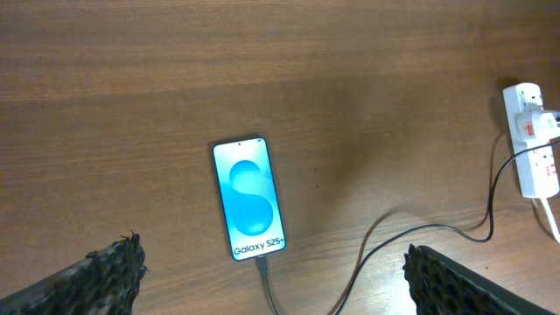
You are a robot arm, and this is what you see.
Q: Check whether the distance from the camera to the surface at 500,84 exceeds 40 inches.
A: no
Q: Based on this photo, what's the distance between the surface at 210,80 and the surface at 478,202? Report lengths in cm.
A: Straight line: 48.7 centimetres.
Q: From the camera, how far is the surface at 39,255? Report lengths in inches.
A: It's about 12.9 inches away.
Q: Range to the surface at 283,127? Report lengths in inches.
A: Estimated at 16.3 inches.
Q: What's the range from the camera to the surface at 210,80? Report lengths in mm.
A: I'd estimate 395 millimetres.
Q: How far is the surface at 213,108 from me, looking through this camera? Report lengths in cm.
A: Depth: 39.3 centimetres.
